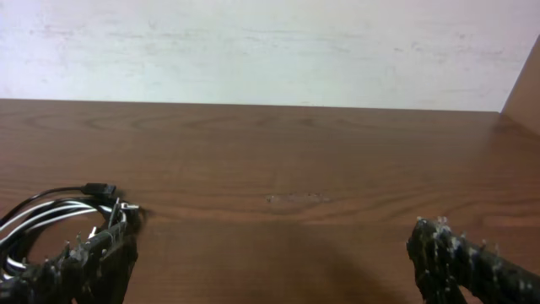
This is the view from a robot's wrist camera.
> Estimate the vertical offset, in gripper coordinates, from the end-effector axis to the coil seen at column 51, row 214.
12.4 cm down
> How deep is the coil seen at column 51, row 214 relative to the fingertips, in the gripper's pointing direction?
~17.7 cm
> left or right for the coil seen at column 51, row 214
left
